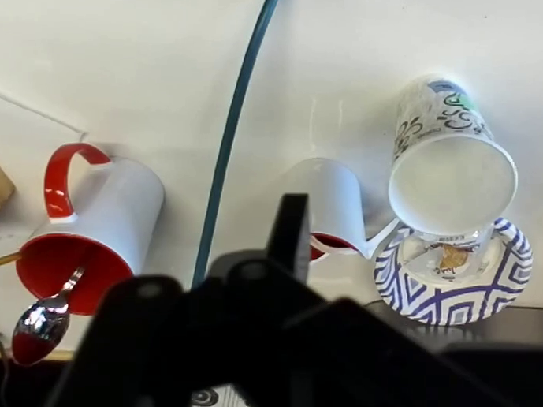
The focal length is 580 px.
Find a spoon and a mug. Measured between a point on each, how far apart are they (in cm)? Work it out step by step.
Spoon: pixel (42, 320), depth ≈ 44.0 cm
Mug: pixel (117, 210), depth ≈ 46.1 cm
Offset across the image ≈ 9.5 cm
Depth offset = 46.1 - 44.0 = 2.1 cm
Straight-line distance = √(offset across the image² + depth offset²) = √(9.5² + 2.1²) = 9.7 cm
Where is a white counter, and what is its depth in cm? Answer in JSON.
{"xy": [42, 3], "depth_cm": 43.8}
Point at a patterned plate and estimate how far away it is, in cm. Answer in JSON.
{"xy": [445, 306], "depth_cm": 57.7}
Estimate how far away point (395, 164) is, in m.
0.38
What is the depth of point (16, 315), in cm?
63.7
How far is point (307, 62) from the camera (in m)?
0.46
